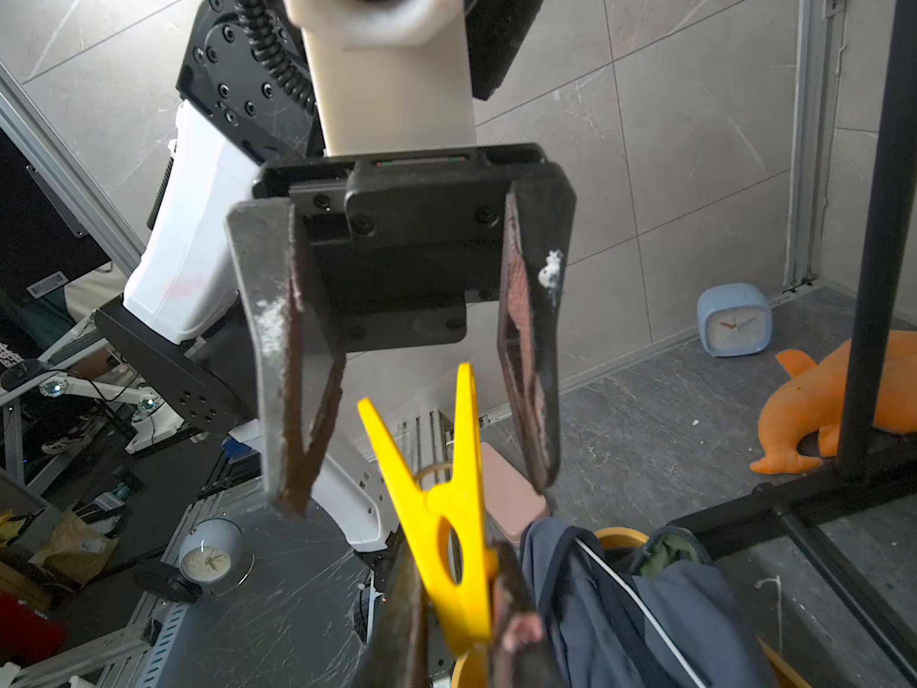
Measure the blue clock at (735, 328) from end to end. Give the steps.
True size ≈ 10.4 cm
Endpoints: (730, 284), (739, 355)
Apparent size = √((739 − 730)² + (355 − 284)²) = 72 px
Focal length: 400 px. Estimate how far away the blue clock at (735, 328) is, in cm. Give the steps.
Distance from the camera = focal length × true size ÷ apparent size = 400 × 10.4 ÷ 72 = 57.8 cm
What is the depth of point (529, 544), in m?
0.388
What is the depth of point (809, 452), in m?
0.477
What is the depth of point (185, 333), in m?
0.297
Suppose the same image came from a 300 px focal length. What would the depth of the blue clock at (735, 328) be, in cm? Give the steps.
Distance from the camera = focal length × true size ÷ apparent size = 300 × 10.4 ÷ 72 = 43.3 cm
